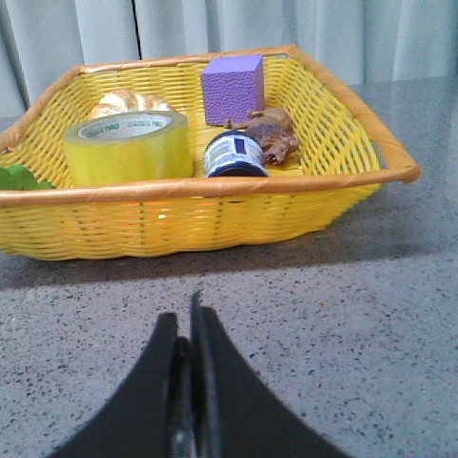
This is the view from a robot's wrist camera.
- How far ahead, along the approach direction, is the blue label at (235, 156) from the gripper fingers? Measure in inches.
- around 8 in
- fingers -> the purple block at (233, 88): lateral, vertical, depth? Measure in inches.
- right by 2 in / up by 1 in / forward by 17 in
- Is the pointing axis of your fingers within 0.7 in of the blue label at (235, 156)?
- no
